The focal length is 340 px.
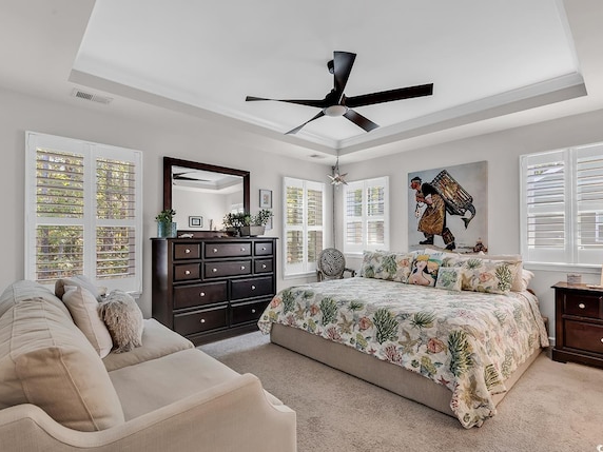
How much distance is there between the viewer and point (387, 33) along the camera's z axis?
101 inches

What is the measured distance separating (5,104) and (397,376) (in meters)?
4.08

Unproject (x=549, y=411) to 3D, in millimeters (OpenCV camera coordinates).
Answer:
(1745, 1307, 2446)

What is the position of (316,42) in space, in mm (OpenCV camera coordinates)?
(117, -1446, 2677)

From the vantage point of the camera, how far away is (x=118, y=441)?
3.10ft

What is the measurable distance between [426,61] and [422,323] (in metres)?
2.23

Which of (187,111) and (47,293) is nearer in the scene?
(47,293)

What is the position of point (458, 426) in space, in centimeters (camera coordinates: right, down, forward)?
(103, 132, 228)

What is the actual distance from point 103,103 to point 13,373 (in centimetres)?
309

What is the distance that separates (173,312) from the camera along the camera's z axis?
3592mm

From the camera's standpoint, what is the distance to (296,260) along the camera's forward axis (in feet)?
18.0

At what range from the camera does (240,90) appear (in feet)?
11.6

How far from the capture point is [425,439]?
6.99ft

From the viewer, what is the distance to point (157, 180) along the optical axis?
3920mm

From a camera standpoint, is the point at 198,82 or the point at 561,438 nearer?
the point at 561,438

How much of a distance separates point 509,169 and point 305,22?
3132 millimetres

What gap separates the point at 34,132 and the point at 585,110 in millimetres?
5435

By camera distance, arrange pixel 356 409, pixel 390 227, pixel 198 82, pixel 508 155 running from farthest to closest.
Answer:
pixel 390 227, pixel 508 155, pixel 198 82, pixel 356 409

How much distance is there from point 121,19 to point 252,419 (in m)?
2.67

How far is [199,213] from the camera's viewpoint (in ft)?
14.1

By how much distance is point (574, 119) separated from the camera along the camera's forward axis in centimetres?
374

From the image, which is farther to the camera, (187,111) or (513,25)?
(187,111)

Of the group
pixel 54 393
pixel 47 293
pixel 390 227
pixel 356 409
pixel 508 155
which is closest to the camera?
pixel 54 393
